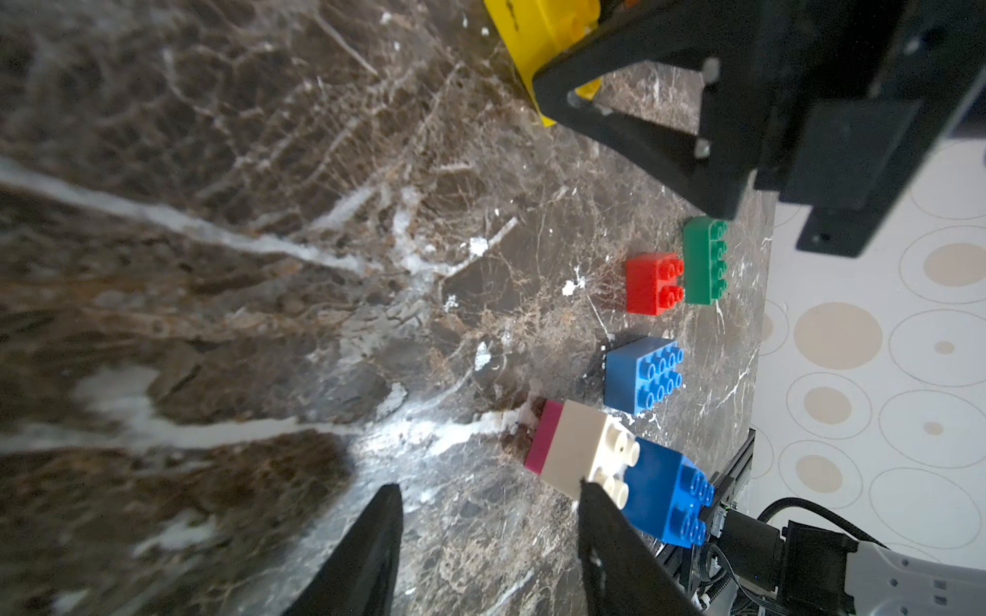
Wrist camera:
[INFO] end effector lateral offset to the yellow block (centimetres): right 1.9
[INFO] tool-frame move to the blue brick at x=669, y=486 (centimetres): right 7.2, down 3.2 and forward 2.9
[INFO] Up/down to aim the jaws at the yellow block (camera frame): up
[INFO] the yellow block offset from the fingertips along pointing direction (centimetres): 8.5
